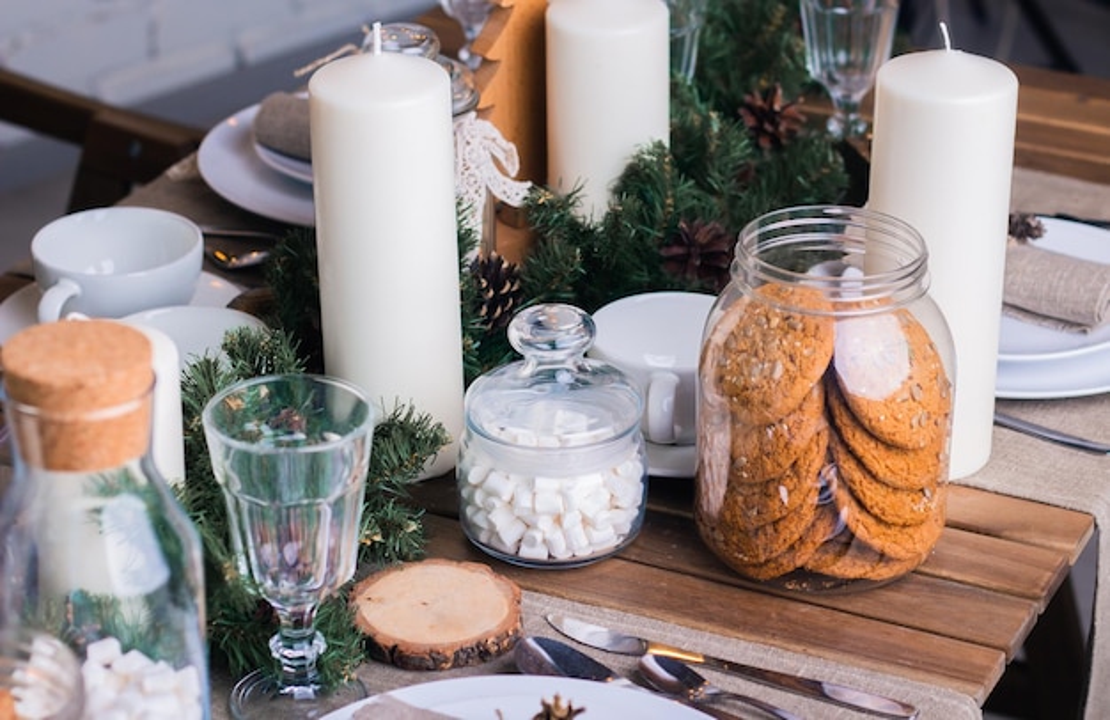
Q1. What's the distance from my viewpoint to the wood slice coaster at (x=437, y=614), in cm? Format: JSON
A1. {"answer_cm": 124.7}

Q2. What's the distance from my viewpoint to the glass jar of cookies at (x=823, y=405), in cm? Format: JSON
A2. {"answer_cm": 125.1}

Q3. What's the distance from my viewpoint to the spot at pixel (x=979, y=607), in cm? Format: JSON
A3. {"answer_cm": 128.6}

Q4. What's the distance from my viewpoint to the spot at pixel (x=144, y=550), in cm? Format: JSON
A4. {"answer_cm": 106.4}

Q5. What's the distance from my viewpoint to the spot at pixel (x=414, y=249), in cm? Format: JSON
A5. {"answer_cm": 133.1}

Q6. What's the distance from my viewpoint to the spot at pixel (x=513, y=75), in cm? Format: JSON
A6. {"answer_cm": 155.4}

